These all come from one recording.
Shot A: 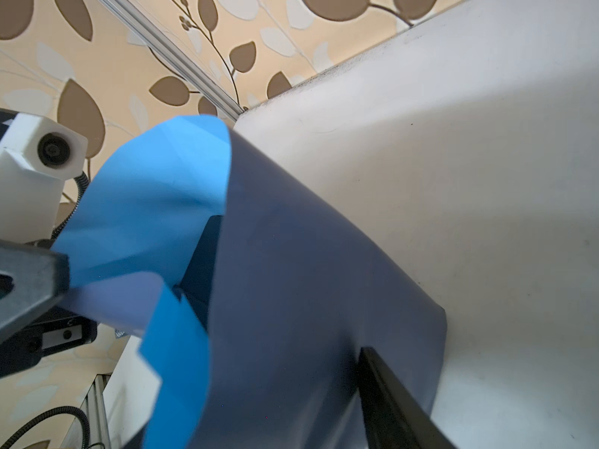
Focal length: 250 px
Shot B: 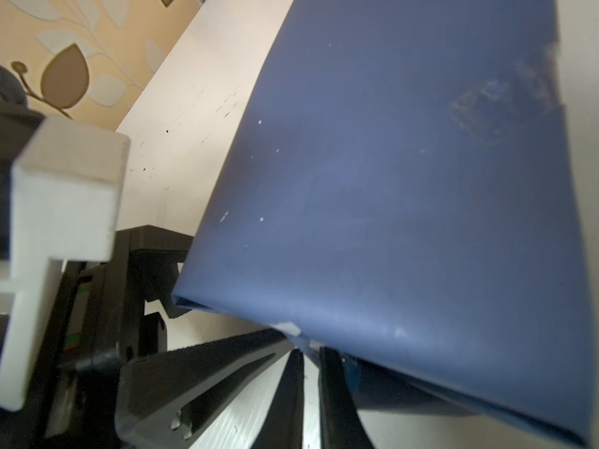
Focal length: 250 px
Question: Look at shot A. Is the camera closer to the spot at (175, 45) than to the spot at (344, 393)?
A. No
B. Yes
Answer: A

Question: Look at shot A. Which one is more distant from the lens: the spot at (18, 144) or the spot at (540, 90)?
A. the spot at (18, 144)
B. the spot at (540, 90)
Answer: B

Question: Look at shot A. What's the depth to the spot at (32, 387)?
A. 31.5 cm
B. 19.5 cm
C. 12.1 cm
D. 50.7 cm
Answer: D

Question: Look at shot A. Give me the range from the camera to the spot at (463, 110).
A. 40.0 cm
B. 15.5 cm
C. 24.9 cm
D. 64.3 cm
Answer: C

